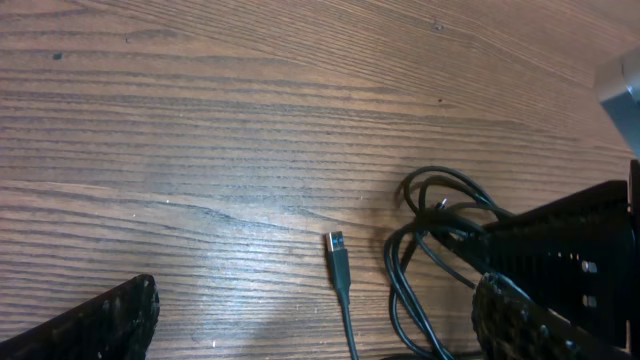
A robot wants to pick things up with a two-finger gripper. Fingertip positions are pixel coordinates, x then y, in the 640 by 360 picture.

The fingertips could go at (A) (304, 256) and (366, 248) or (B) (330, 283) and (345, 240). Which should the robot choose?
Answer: A

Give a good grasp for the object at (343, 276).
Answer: [[316, 262], [357, 260]]

